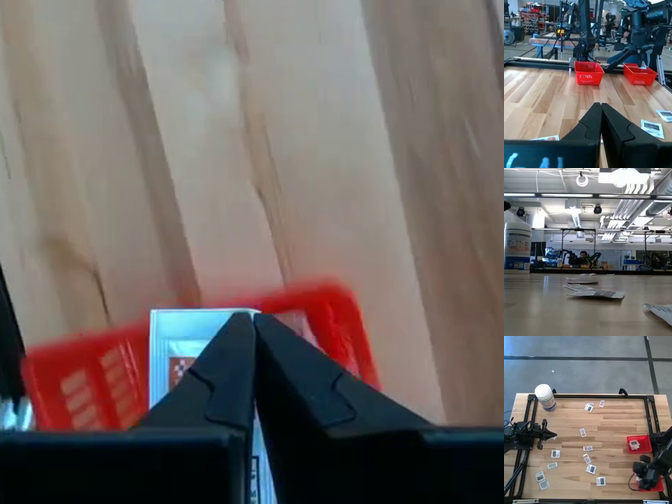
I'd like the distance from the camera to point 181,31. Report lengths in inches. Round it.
I'd estimate 7 in.
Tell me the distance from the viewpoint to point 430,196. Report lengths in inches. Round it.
It's 7 in away.
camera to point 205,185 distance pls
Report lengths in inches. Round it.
It's 8 in away.
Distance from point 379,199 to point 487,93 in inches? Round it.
Roughly 2 in in a straight line.
